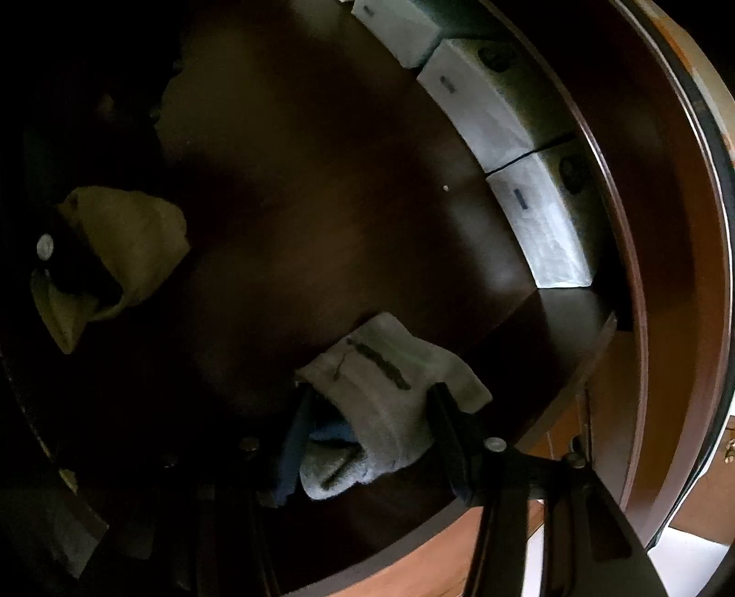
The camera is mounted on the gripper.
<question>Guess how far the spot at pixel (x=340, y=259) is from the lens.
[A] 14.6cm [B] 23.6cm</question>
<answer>A</answer>
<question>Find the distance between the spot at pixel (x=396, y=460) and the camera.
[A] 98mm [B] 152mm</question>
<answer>A</answer>
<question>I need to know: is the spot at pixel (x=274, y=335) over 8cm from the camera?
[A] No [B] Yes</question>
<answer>B</answer>
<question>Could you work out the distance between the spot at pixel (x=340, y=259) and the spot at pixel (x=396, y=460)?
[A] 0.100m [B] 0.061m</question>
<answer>A</answer>
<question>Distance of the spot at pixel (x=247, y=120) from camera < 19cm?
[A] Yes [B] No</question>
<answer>A</answer>
